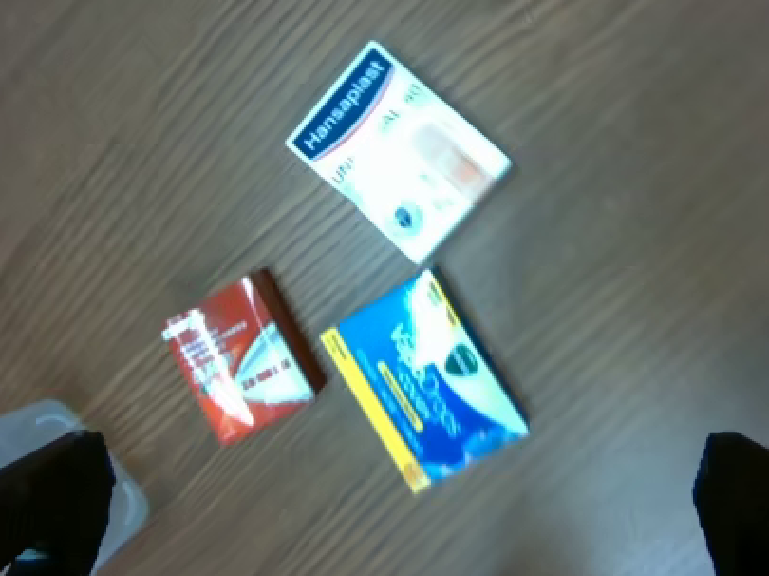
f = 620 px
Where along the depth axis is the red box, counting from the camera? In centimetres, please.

about 38.4 cm

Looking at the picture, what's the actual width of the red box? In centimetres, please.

about 7.6 cm

